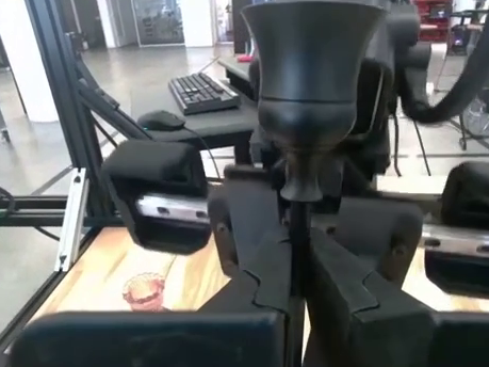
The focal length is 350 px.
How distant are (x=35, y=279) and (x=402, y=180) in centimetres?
62.2

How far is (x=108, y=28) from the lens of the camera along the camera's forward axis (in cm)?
477.5

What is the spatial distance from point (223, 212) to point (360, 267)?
0.061 meters

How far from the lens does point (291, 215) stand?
95 mm

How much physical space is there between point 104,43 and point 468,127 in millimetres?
4653

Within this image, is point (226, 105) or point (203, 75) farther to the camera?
point (203, 75)

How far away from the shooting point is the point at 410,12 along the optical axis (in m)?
0.108

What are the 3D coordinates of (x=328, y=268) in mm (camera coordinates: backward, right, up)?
(-75, 19, -19)

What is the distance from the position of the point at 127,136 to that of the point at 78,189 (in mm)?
111

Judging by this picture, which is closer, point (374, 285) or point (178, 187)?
point (374, 285)

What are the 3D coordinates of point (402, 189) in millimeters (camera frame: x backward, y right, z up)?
(-615, 288, -11)

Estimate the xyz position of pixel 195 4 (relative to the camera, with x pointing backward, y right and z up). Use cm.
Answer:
(-468.7, -65.1, 239.8)

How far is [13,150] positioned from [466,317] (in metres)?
3.766

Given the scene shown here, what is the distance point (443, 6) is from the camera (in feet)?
14.425

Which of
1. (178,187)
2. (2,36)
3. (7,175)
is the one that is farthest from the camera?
(2,36)

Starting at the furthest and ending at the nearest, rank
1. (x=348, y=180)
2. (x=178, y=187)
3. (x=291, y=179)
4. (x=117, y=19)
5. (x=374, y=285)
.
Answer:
(x=117, y=19)
(x=178, y=187)
(x=348, y=180)
(x=291, y=179)
(x=374, y=285)

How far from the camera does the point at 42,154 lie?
3.061 m

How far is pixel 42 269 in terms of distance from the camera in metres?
0.498

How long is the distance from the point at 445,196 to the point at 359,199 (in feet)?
0.133

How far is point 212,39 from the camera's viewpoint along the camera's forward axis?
4.891 meters

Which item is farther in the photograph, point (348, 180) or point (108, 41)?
point (108, 41)

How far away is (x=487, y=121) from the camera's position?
2.860m

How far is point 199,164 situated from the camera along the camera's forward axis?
152 millimetres
